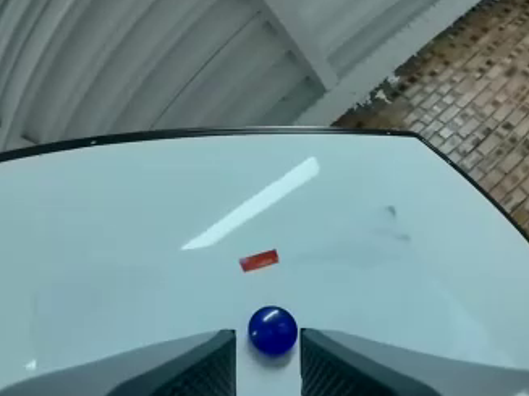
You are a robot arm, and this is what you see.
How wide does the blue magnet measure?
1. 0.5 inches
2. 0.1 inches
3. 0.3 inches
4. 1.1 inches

4.

